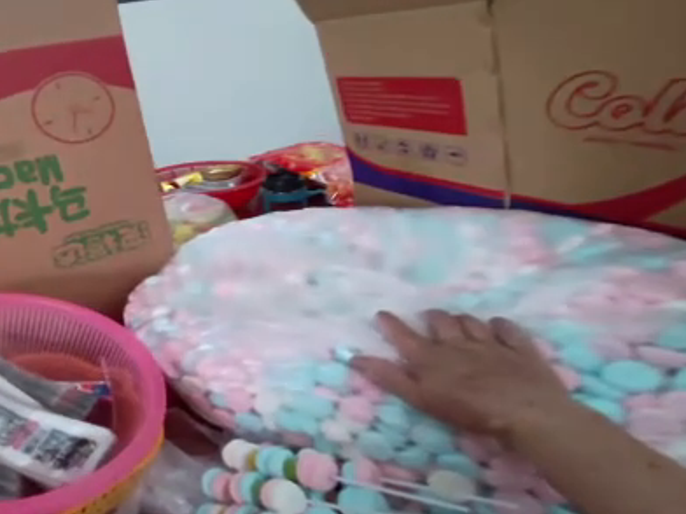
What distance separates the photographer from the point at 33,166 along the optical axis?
1.768ft

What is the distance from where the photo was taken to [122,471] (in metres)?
0.381

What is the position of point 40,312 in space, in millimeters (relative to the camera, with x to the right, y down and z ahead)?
(-290, 82, 518)

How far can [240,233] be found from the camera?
0.750 meters

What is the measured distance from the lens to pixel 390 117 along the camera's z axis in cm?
85.3

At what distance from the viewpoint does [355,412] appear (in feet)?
1.567

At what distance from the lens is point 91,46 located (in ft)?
1.756

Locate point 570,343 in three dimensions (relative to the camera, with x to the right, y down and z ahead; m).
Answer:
(0.149, 0.080, 0.530)

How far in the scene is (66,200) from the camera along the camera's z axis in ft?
1.924

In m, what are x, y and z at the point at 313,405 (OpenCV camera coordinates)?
(-0.025, 0.151, 0.481)

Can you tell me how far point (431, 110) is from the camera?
2.608 ft

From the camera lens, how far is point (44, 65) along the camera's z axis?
505mm

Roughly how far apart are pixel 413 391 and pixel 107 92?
1.570 ft
